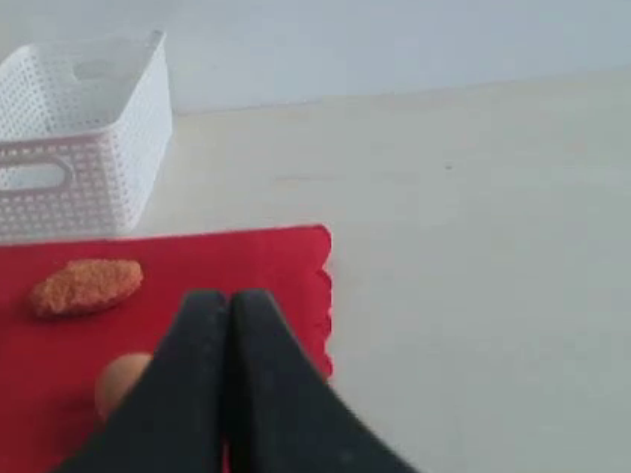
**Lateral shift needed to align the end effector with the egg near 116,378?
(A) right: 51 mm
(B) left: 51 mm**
B

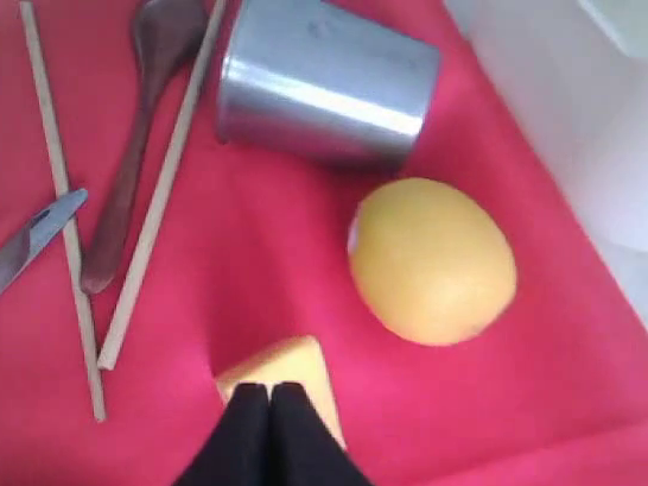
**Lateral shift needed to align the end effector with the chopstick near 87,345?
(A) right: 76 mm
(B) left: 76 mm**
B

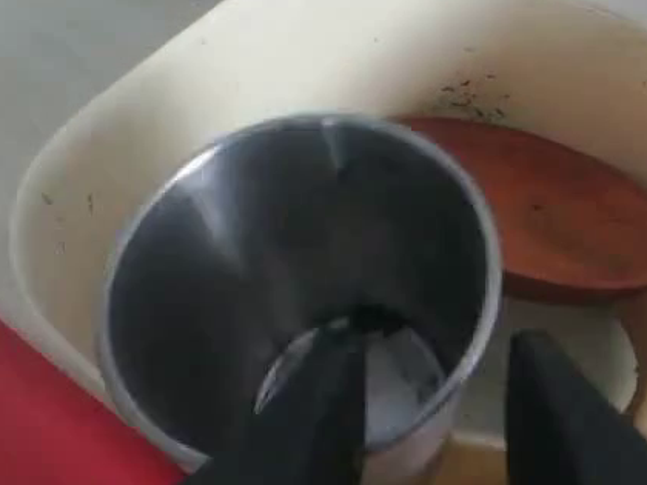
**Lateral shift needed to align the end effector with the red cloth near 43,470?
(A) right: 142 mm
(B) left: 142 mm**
B

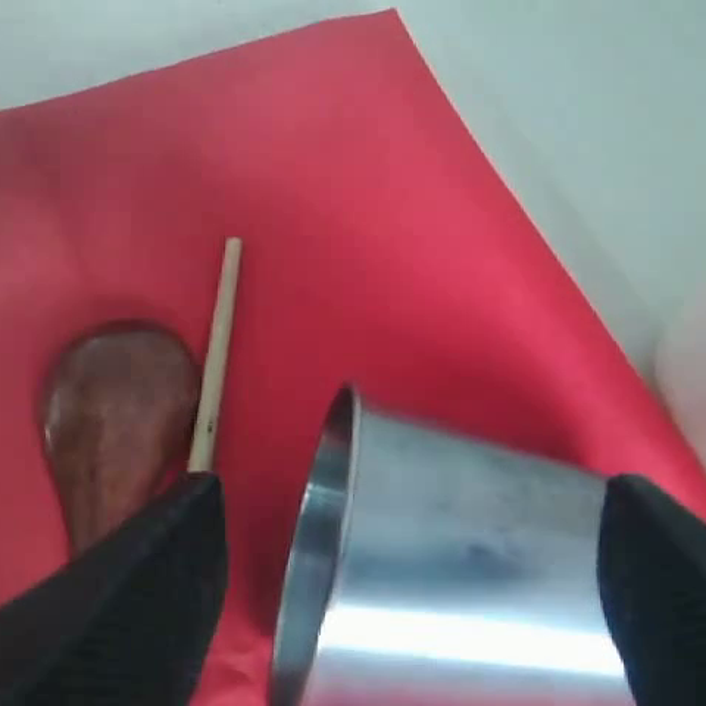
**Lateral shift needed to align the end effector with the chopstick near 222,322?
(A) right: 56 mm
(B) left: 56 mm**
B

